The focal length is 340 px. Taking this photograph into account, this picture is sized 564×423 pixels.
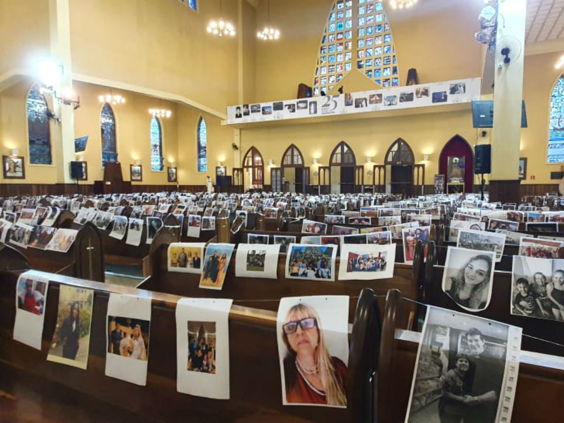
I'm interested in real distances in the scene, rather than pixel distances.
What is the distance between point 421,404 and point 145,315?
792 millimetres

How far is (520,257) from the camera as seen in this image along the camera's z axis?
1.33 meters

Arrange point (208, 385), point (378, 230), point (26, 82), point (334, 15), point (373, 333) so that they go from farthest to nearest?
point (334, 15) → point (26, 82) → point (378, 230) → point (208, 385) → point (373, 333)

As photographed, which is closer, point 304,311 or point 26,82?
point 304,311

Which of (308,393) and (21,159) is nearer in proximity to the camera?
(308,393)

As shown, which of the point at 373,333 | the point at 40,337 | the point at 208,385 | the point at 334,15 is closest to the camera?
the point at 373,333

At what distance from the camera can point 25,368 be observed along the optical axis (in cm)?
138

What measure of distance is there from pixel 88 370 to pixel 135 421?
0.93 ft

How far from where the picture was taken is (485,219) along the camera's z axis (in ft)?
9.29

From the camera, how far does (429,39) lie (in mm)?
15859

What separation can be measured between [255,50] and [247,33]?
100cm

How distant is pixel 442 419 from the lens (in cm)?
70

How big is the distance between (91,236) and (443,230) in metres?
2.26

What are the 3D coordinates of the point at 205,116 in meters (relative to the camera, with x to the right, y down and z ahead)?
(-4.33, -5.41, 19.62)

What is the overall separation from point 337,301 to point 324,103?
15314mm

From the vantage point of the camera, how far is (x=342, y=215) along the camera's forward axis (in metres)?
3.25

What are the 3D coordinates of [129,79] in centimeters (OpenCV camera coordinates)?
(-554, -481, 1268)

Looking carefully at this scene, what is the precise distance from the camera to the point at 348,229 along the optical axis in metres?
2.43

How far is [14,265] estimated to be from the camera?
1444mm

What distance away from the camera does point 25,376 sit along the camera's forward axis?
1349 mm

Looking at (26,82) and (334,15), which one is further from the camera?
(334,15)

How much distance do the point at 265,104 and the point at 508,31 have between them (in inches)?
450

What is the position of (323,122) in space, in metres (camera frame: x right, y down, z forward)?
(2.06, -4.42, 17.06)
